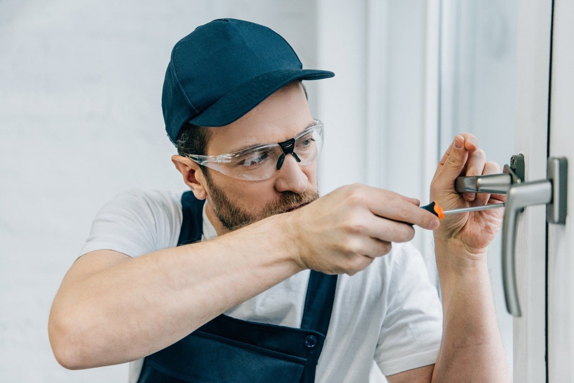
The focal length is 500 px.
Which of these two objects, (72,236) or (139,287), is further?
(72,236)

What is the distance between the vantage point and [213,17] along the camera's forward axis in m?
2.01

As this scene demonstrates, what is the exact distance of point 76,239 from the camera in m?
2.08

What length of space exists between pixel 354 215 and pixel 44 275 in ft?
5.89

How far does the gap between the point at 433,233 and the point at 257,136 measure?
41cm

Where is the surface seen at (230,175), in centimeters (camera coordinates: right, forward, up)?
(-13, 113, 4)

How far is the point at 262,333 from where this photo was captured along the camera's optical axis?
1193 mm

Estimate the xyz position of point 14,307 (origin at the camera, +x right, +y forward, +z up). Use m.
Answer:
(-1.14, 2.10, -0.49)

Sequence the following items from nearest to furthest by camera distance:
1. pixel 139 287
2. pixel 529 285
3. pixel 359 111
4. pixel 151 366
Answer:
pixel 529 285, pixel 139 287, pixel 151 366, pixel 359 111

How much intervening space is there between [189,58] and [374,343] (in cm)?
82

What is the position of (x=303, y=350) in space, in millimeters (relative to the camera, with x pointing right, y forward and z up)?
(40, 1182, -375)

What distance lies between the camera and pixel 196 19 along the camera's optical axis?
2.01m

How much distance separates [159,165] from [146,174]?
0.07m

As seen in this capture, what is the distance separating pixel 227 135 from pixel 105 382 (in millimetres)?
1508

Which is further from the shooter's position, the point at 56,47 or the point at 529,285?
the point at 56,47

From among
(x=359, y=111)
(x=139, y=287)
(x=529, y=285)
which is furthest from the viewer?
(x=359, y=111)

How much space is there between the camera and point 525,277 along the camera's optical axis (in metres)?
0.62

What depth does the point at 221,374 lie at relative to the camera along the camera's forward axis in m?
1.19

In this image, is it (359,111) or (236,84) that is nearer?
(236,84)

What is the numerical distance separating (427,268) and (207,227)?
73cm

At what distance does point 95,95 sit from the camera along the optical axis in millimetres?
2012

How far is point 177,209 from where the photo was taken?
1386 mm

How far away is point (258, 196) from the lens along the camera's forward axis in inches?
45.4
